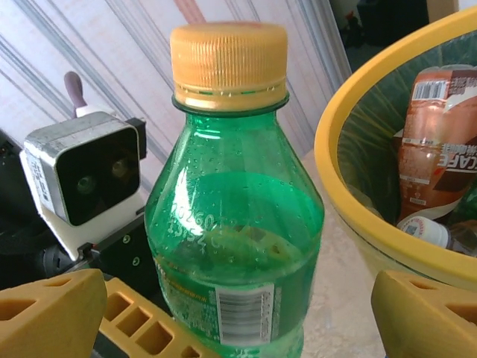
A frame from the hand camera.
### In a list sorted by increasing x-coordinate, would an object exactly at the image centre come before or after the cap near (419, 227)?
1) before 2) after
1)

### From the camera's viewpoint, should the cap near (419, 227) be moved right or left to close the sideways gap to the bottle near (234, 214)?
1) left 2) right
1)

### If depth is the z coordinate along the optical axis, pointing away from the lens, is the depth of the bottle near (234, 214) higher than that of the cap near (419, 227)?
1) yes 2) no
2)

